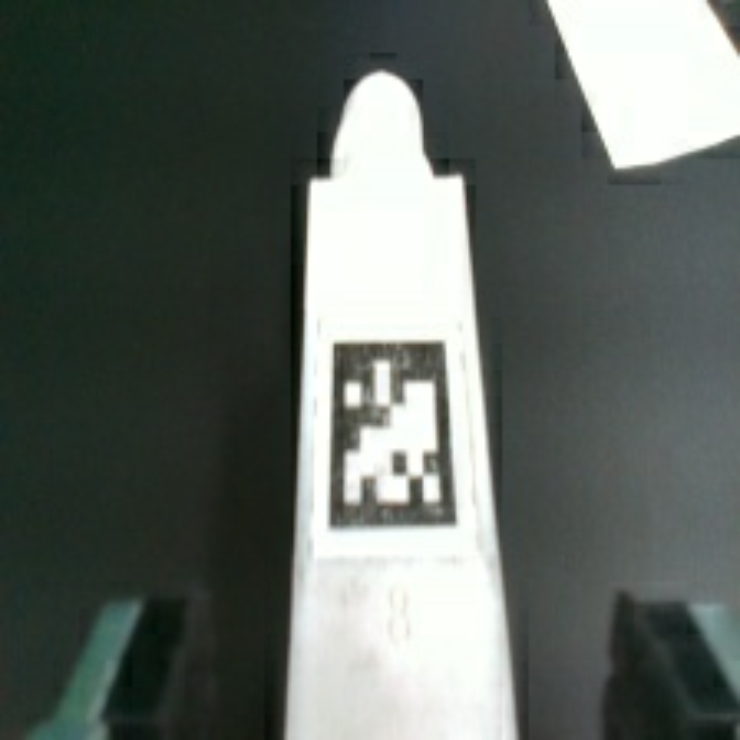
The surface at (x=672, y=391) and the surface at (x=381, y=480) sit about 3 inches from each other.
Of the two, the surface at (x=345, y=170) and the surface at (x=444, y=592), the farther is the surface at (x=345, y=170).
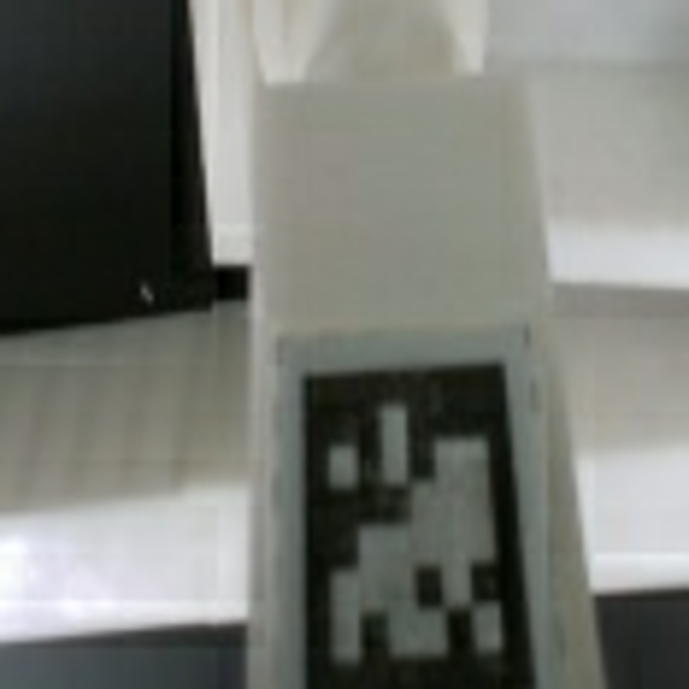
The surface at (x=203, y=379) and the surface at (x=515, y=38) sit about 3 inches from each other.
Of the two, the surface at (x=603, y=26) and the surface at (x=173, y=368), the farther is the surface at (x=173, y=368).
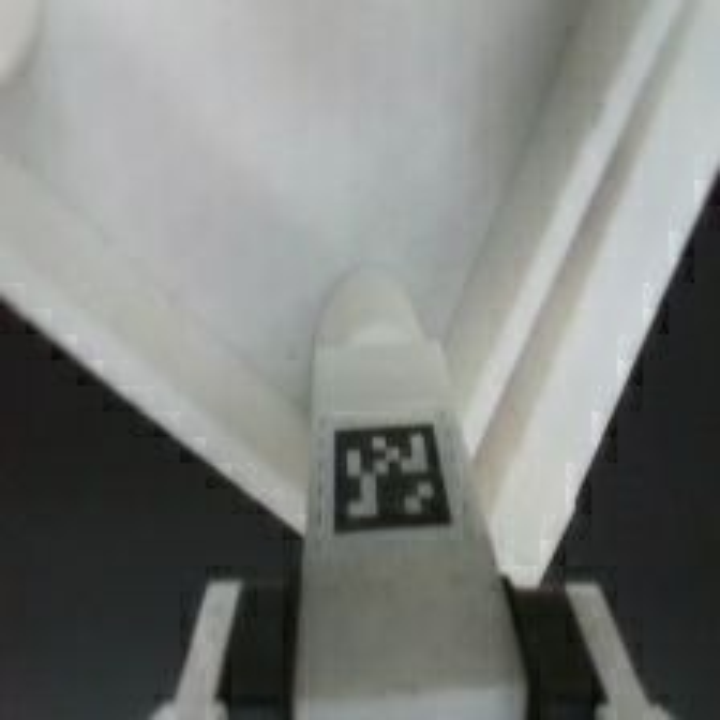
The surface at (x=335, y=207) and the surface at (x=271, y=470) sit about 2 inches from each other.
